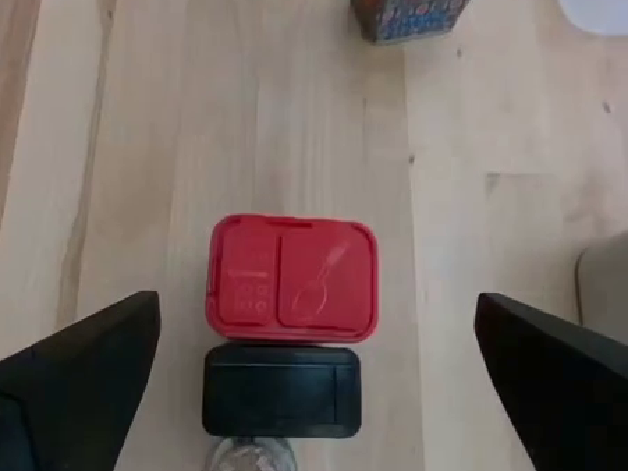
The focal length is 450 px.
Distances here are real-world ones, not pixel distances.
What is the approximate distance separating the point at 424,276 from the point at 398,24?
0.510 ft

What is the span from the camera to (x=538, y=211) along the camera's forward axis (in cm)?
28.3

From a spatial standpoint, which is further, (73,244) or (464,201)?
(464,201)

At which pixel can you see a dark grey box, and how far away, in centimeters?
(283,389), 16.1 centimeters

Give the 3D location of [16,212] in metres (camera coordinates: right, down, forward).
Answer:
(-0.167, -0.013, 0.239)

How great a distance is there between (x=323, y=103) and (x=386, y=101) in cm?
4.0

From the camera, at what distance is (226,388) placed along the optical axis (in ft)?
0.52

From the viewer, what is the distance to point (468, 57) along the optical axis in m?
0.30

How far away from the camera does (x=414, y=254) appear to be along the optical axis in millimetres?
266

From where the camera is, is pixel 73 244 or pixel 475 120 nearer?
pixel 73 244

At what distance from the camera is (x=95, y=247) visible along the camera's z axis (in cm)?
24.1

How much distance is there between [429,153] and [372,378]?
0.14 metres

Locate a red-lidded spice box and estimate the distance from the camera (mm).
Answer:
[290,275], 172 mm

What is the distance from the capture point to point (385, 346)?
251 millimetres

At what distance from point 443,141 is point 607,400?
0.755ft

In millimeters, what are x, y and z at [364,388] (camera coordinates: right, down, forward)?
(26, 81, 244)

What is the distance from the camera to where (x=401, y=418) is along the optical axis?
243 millimetres

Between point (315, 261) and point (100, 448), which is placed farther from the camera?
point (315, 261)

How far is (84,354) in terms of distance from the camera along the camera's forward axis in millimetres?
70
